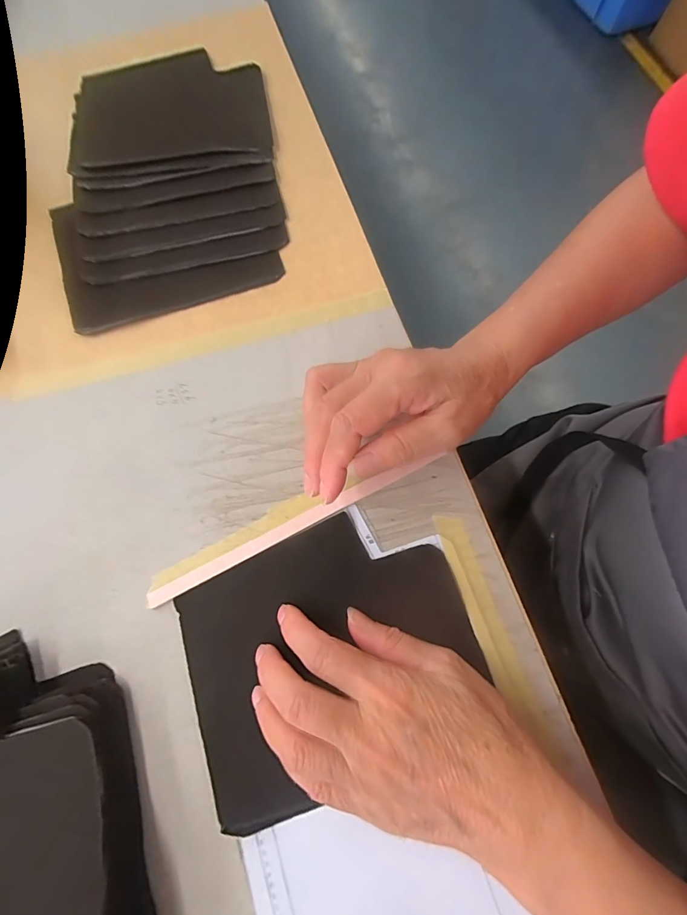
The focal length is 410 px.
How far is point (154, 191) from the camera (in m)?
0.341
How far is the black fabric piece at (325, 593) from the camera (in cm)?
25.5
